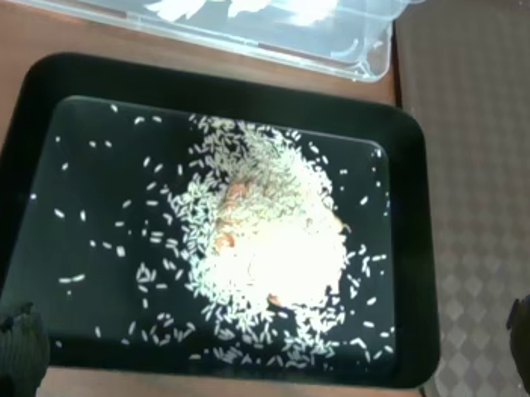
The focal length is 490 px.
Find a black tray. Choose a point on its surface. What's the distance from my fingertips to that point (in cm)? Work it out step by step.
Where the fingertips would meet: at (268, 324), depth: about 9.5 cm
Black tray: at (86, 95), depth: about 34.7 cm
Ahead = object depth - fingertip depth = 34.7 - 9.5 = 25.2 cm
Right of the fingertips: about -13.1 cm
Down from the fingertips: about -7.3 cm
Distance = sqrt(ahead^2 + right^2 + down^2) = sqrt(25.2^2 + (-13.1)^2 + (-7.3)^2) = 29.3 cm
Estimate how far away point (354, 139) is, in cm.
38.2
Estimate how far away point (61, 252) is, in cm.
30.3
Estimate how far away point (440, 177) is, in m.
0.38
